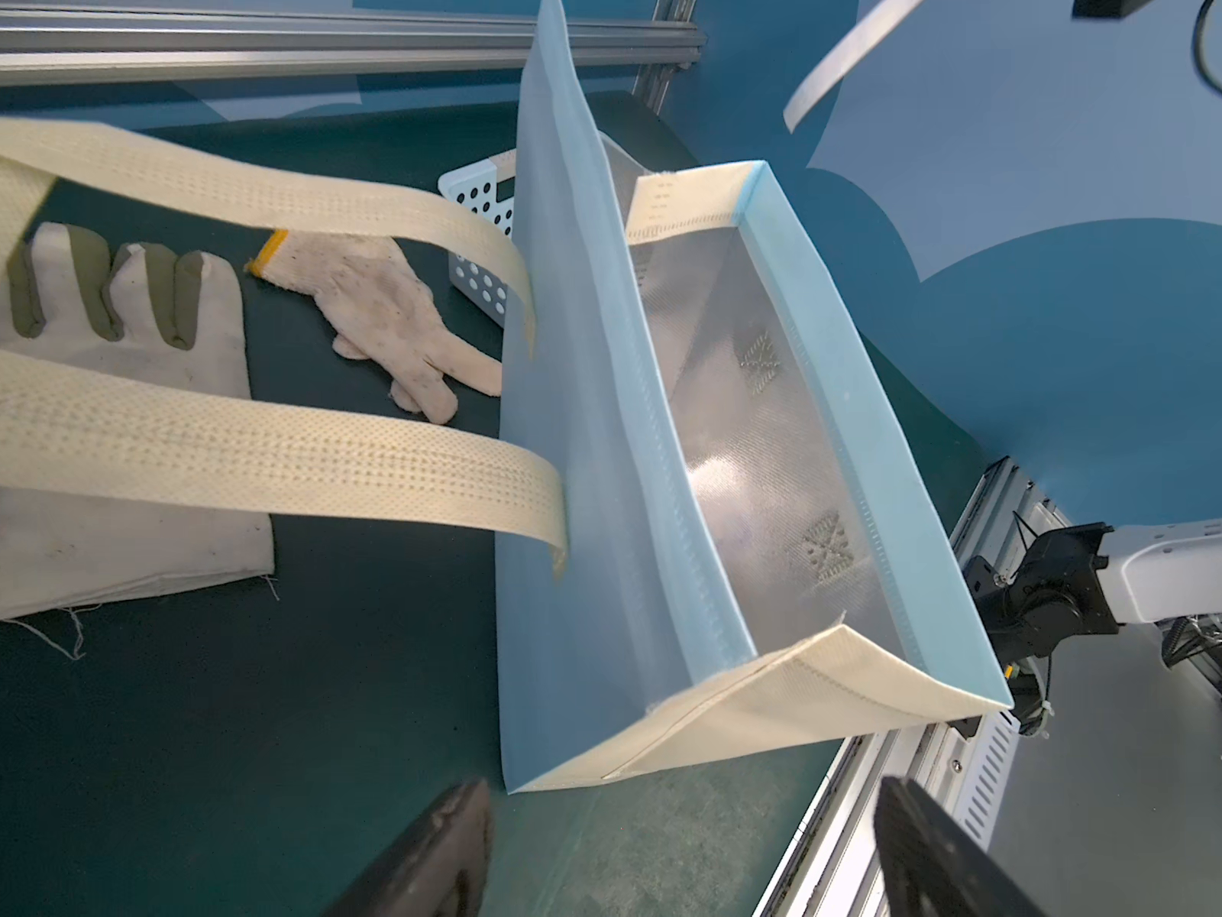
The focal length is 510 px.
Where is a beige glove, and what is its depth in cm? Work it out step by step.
Pixel: (373, 300)
Edge pixels: (346, 357), (418, 279)
Size in the image = √((418 − 346)² + (357 − 279)²) = 106 px
Real size ≈ 8.1 cm
Depth = focal length × real size ÷ size in the image = 510 × 8.1 ÷ 106 = 39.0 cm
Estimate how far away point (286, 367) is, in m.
0.360
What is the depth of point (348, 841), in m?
0.268
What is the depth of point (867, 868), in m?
0.376
